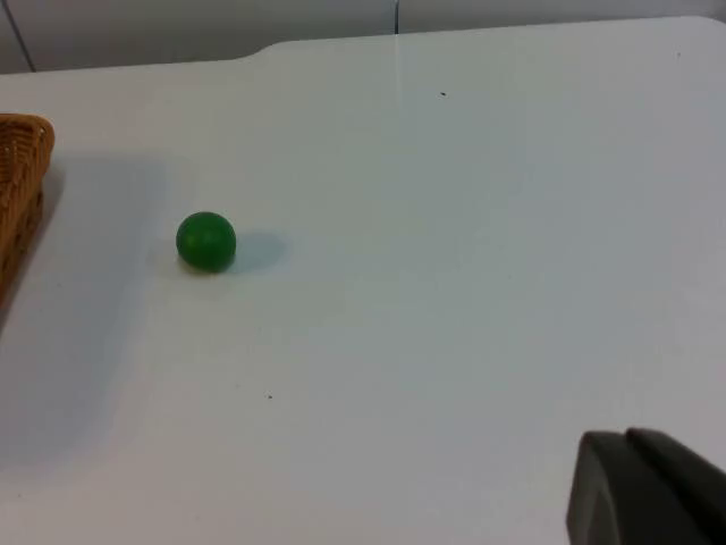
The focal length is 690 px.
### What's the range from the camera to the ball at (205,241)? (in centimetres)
Roughly 49.4 centimetres from the viewpoint.

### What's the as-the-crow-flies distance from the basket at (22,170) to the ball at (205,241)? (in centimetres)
Roughly 13.7 centimetres.

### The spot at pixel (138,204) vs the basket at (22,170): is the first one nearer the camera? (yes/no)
no

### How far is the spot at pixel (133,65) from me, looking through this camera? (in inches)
That's 31.2 inches.

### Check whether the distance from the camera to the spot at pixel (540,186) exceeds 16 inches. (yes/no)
yes

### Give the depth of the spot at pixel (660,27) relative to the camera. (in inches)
I'd estimate 29.4 inches.

